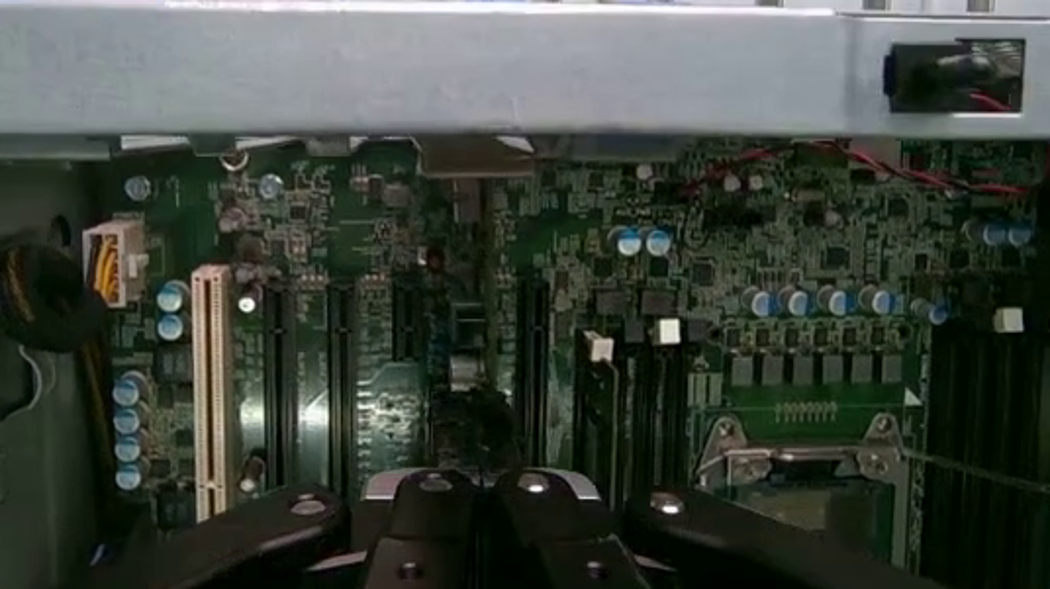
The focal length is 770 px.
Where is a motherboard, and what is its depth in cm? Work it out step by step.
Position in the image: (715, 314)
Opposite edges: (110, 342), (928, 354)
Size in pixels = √((928 − 110)² + (354 − 342)²) = 818 px
Physical size ≈ 27.3 cm
Distance = focal length × physical size ÷ size in pixels = 770 × 27.3 ÷ 818 = 25.7 cm
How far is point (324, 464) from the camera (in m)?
0.25
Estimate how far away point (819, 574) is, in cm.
8.4
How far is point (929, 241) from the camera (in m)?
0.26
